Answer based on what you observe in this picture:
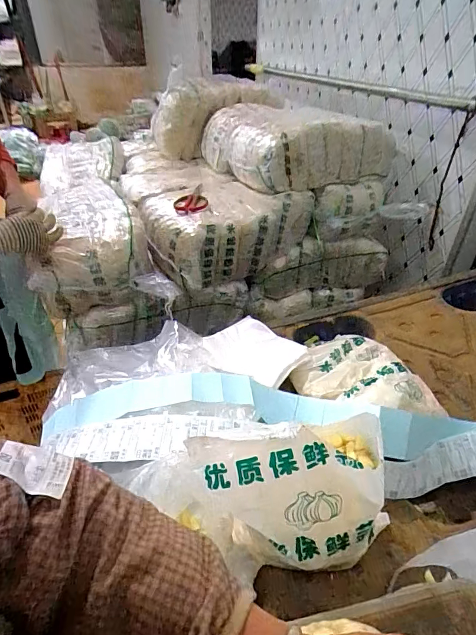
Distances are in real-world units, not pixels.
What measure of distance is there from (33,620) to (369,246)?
1369mm

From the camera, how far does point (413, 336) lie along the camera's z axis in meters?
0.92

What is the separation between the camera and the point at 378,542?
557 mm

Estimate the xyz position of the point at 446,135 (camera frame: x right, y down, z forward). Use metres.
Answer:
(0.712, -0.619, 1.305)

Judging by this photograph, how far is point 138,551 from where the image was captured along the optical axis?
26.4cm

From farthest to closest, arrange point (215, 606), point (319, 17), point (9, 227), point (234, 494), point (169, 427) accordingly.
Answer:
point (319, 17) → point (9, 227) → point (169, 427) → point (234, 494) → point (215, 606)

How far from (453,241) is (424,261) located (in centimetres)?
12.6

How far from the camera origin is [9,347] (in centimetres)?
119.0

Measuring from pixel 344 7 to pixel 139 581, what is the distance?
203.4cm

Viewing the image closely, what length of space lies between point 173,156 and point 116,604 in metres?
1.64

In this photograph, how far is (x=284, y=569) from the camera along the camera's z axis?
0.51 m

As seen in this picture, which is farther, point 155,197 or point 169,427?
point 155,197

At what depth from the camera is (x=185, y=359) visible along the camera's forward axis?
714 mm

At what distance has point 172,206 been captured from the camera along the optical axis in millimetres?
1126

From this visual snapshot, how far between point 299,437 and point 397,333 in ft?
2.02

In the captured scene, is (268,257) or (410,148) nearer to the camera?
(268,257)

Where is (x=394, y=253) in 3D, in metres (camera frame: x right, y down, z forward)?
(0.631, -0.256, 1.545)

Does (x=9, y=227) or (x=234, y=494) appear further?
(x=9, y=227)

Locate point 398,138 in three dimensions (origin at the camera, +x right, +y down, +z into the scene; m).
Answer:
(0.610, -0.680, 1.456)

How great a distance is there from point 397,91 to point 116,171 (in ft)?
3.60

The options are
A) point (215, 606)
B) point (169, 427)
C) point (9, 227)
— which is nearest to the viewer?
point (215, 606)

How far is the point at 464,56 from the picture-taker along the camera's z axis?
118.2 centimetres

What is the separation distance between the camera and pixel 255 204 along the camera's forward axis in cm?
120.8
